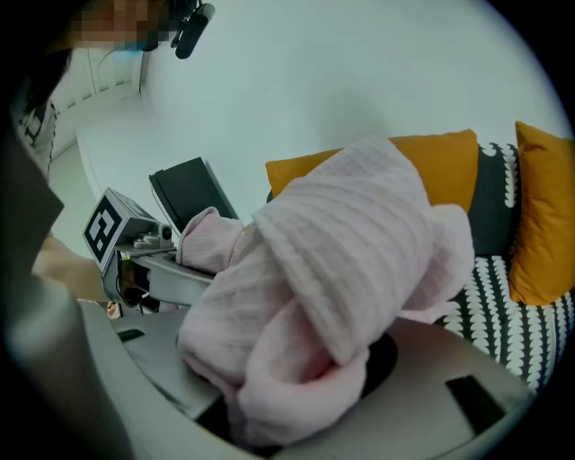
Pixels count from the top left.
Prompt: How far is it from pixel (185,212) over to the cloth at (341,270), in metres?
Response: 0.978m.

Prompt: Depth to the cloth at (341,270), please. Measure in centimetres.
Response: 6.3cm.

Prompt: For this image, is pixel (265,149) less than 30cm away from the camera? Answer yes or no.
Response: No.

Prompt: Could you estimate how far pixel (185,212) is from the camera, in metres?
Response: 0.749m.

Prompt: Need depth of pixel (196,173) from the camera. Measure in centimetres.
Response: 80.2cm.

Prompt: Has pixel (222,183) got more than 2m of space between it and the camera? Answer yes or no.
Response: No.

